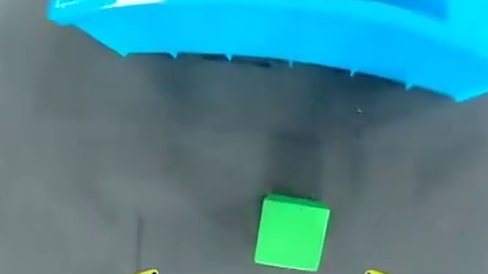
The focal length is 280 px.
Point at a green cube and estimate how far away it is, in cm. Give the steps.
Pixel: (293, 221)
Endpoints: (258, 227), (325, 238)
Size in pixels = √((325 - 258)² + (238 - 227)²) = 68 px
Physical size ≈ 3.0 cm
Depth = focal length · physical size / size in pixels = 280 · 3.0 / 68 = 12.4 cm
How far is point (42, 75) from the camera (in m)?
0.154
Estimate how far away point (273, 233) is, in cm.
12.1
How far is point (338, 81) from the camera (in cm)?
14.6
